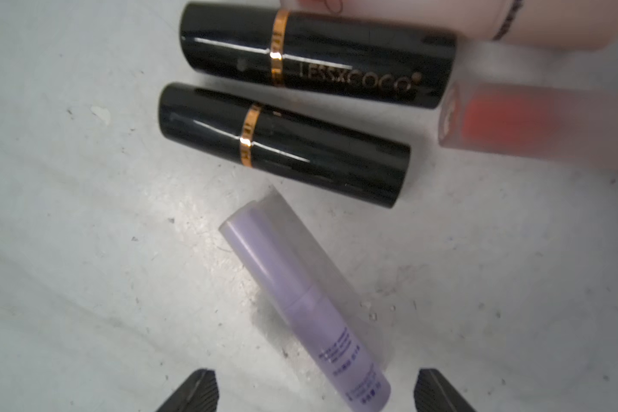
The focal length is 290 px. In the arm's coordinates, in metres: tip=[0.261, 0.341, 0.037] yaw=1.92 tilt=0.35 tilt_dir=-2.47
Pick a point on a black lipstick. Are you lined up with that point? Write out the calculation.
Black lipstick: at (282, 48)
Going straight down, the gripper lands at: (319, 375)
Offset right in the picture ≈ -0.010 m
Offset up in the picture ≈ 0.097 m
Picture right, in the arm's axes = (cos(yaw), sin(yaw)) = (cos(1.92), sin(1.92)) = (-0.342, 0.940)
Picture up, in the arm's axes = (-sin(yaw), cos(yaw)) = (-0.940, -0.342)
Move = offset right × picture right + offset up × picture up = -0.010 × (-0.342, 0.940) + 0.097 × (-0.940, -0.342) = (-0.088, -0.043) m
Target = tip + move = (0.261, 0.341) + (-0.088, -0.043) = (0.173, 0.298) m
Length of the move = √((-0.088)² + (-0.043)²) = 0.098 m
Lined up (within 0.02 m)? 0.098 ≥ 0.02, so no
